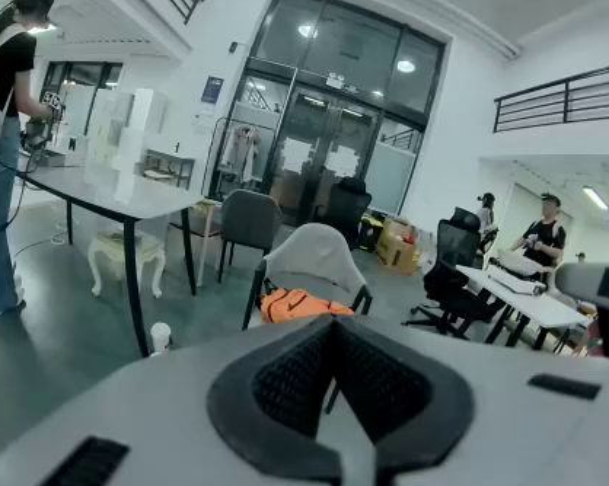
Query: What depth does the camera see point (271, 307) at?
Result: Roughly 83.8 centimetres.
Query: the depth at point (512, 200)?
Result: Roughly 348.3 centimetres.
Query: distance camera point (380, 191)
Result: The camera is 380.4 centimetres from point (380, 191).
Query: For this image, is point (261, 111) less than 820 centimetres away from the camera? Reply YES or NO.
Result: YES
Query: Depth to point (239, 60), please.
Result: About 277.7 centimetres.
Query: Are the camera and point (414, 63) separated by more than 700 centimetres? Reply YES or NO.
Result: NO
